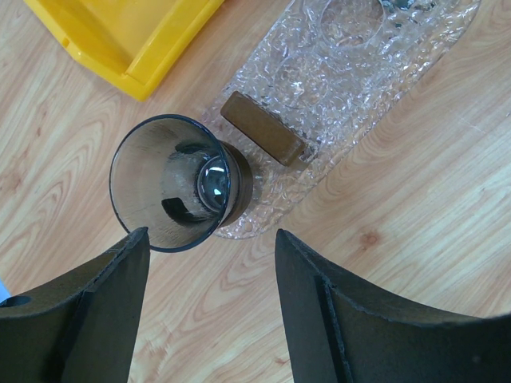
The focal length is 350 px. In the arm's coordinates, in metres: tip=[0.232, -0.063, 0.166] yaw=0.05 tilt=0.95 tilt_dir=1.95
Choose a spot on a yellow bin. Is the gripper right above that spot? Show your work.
Yellow bin: pixel (126, 33)
Going straight down, the gripper lands at: (286, 214)
Offset right in the picture ≈ -0.161 m
Offset up in the picture ≈ 0.175 m
Picture right, in the arm's axes = (cos(yaw), sin(yaw)) = (cos(0.05), sin(0.05)) = (0.999, 0.050)
Picture up, in the arm's axes = (-sin(yaw), cos(yaw)) = (-0.050, 0.999)
Move = offset right * picture right + offset up * picture up = -0.161 * (0.999, 0.050) + 0.175 * (-0.050, 0.999) = (-0.170, 0.167) m
New position = tip + move = (0.232, -0.063) + (-0.170, 0.167) = (0.062, 0.104) m
Length of the move = sqrt((-0.170)^2 + 0.167^2) = 0.238 m
Lined up (within 0.02 m)? 0.238 >= 0.02, so no
